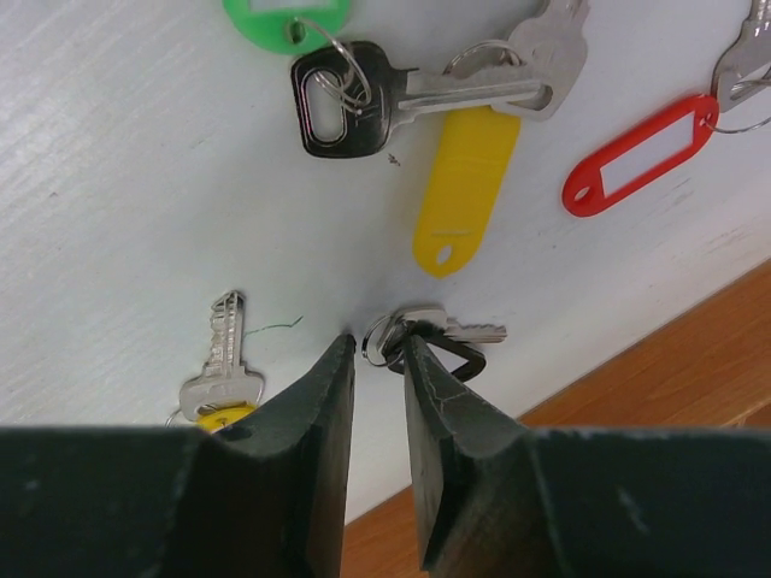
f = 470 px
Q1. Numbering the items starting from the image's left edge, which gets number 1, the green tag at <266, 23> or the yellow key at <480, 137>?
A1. the green tag

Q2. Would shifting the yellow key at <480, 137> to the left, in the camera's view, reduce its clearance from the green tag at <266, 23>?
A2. yes

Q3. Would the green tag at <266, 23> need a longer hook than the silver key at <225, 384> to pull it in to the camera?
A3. no

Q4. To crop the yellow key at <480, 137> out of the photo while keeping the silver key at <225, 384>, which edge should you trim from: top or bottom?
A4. top

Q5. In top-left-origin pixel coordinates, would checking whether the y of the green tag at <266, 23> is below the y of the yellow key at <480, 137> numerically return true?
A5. yes

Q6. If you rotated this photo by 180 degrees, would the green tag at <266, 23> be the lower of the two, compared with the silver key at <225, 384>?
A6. yes

